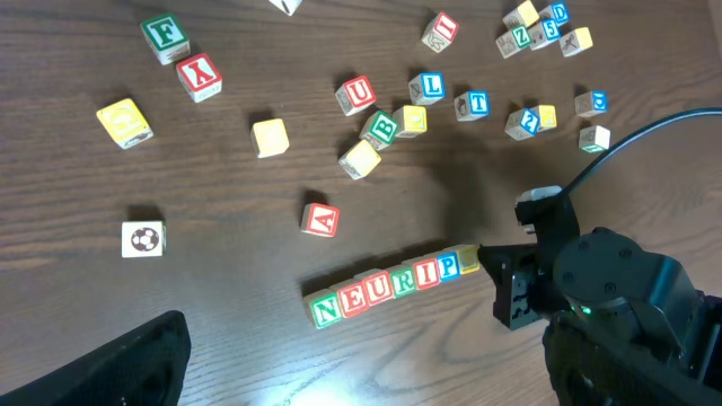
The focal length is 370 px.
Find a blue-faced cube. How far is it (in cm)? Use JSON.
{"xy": [472, 106], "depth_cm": 46.0}
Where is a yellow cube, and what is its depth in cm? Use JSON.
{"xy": [269, 137], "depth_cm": 36.2}
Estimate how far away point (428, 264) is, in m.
0.420
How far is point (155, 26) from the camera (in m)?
0.330
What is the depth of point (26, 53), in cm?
31.9
